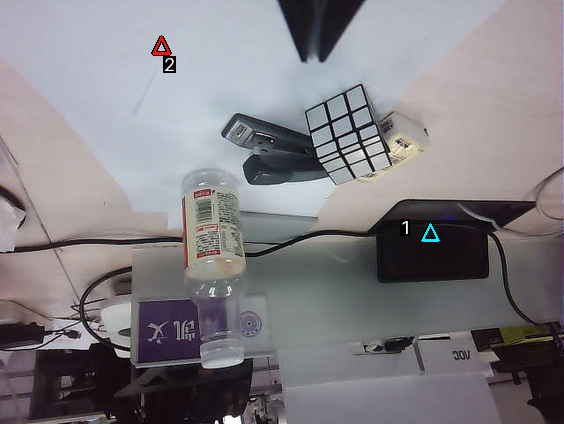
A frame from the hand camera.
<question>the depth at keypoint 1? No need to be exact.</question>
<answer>~27 inches</answer>
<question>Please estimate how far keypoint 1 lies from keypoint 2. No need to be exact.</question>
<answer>~21 inches</answer>
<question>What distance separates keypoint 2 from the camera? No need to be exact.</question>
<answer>~12 inches</answer>
